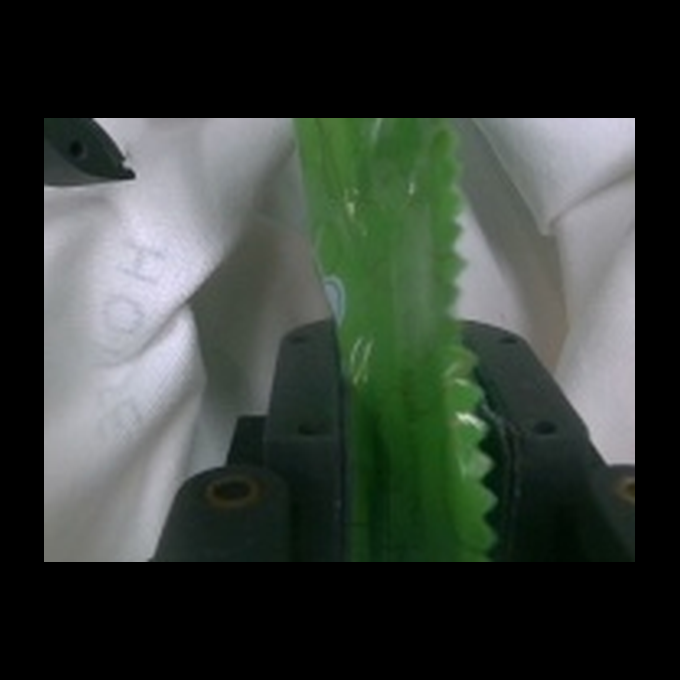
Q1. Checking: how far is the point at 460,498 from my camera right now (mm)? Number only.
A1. 70

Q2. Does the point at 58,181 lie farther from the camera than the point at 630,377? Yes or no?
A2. no

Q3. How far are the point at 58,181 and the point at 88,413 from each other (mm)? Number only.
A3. 46

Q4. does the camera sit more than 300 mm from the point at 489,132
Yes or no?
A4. no

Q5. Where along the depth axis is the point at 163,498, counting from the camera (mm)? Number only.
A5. 153

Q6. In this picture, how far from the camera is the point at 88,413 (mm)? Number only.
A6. 145

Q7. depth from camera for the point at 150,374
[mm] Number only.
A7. 151

